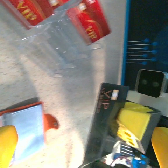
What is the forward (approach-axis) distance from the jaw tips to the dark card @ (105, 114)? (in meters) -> 0.042 meters from the fingertips.
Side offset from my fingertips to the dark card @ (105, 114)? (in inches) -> Around 0.8 inches to the right.
